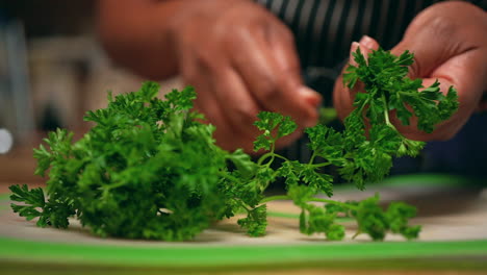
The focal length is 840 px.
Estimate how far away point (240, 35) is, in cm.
71.0
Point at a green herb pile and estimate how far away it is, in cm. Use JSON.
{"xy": [213, 181], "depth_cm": 45.9}
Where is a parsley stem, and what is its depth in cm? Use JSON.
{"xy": [313, 199], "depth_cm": 49.1}
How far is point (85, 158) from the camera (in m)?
0.477
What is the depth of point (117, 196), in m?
0.469
